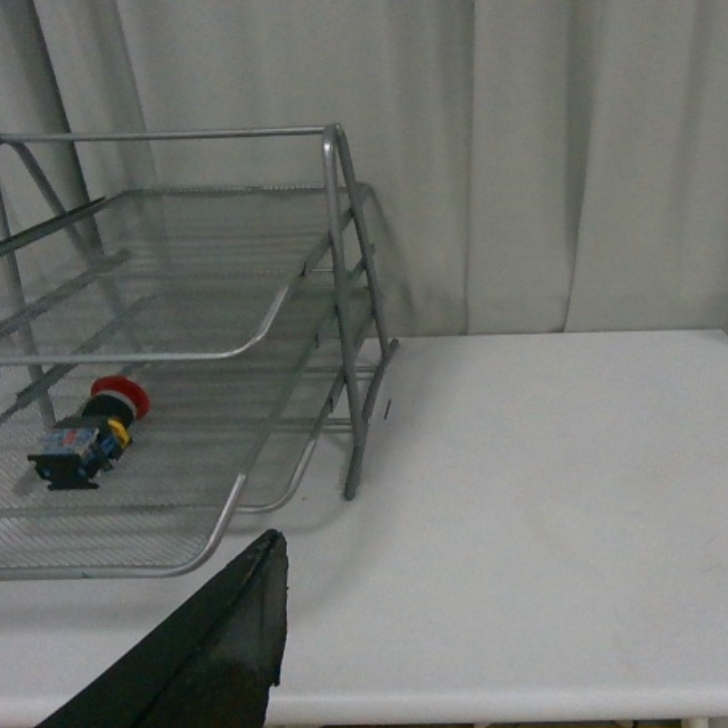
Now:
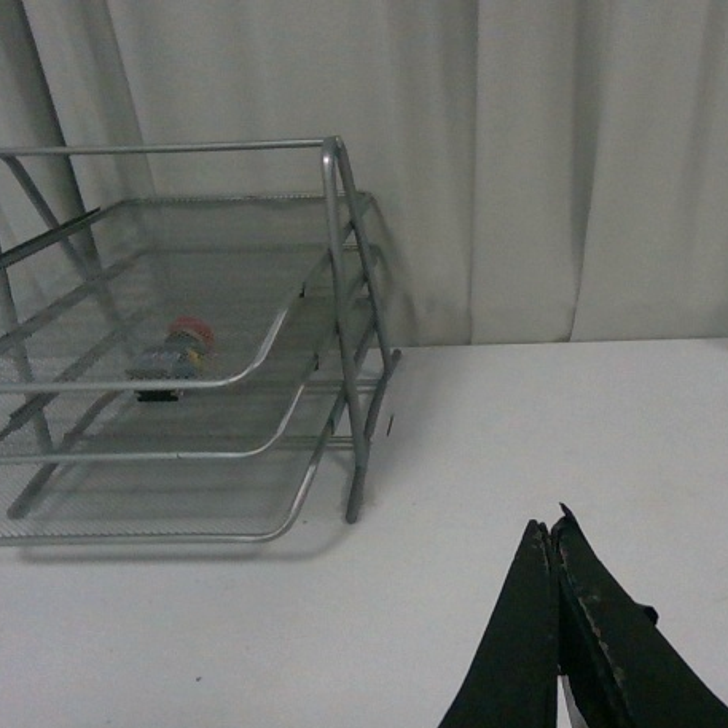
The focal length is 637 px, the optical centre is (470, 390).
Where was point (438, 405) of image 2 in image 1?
[434, 390]
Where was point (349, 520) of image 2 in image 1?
[347, 497]
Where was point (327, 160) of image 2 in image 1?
[328, 147]
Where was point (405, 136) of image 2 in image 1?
[403, 127]
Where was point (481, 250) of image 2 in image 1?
[477, 241]
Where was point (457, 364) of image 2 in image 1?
[453, 352]
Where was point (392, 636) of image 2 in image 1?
[389, 604]
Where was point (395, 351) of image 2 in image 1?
[393, 340]
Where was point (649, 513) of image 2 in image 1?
[638, 491]
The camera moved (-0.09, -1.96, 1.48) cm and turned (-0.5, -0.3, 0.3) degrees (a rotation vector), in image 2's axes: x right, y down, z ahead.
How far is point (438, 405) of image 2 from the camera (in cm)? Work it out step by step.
In image 1: (434, 390)
Lens distortion: small
Without the rotation = (434, 390) rotated by (0.5, 0.3, -0.3) degrees = (437, 385)
Shift in y = 385 − 405 = -20 px
Pixels from centre = 385 − 390 = -5 px
Depth = (focal length × move down − pixels from centre × move ahead) / shift = (637 × (-1.96) − (-5) × 1.48) / (-20) = (-1248.52 − (-7.4)) / (-20) = -1241.12 / (-20) = 62.1 cm
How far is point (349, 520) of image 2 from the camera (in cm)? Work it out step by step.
In image 1: (347, 497)
Lens distortion: small
Without the rotation = (347, 497) rotated by (0.5, 0.3, -0.3) degrees = (351, 492)
Shift in y = 492 − 520 = -28 px
Pixels from centre = 492 − 390 = 102 px
Depth = (focal length × move down − pixels from centre × move ahead) / shift = (637 × (-1.96) − 102 × 1.48) / (-28) = (-1248.52 − 150.96) / (-28) = -1399.48 / (-28) = 50.0 cm
